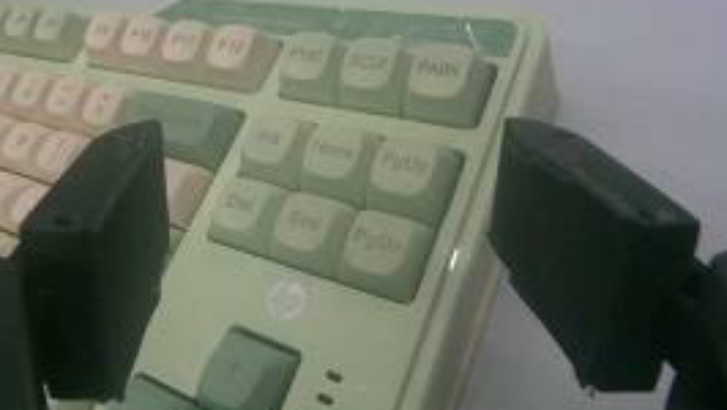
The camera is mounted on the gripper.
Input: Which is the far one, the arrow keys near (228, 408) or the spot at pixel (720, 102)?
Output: the spot at pixel (720, 102)
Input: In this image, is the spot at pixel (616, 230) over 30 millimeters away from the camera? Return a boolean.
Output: true
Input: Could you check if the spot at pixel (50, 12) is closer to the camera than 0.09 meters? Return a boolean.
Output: false
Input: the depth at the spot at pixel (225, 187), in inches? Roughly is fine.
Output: roughly 6 inches
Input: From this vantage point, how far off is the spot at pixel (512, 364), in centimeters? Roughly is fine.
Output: roughly 15 centimeters
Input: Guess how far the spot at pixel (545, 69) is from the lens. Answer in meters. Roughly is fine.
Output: roughly 0.16 meters
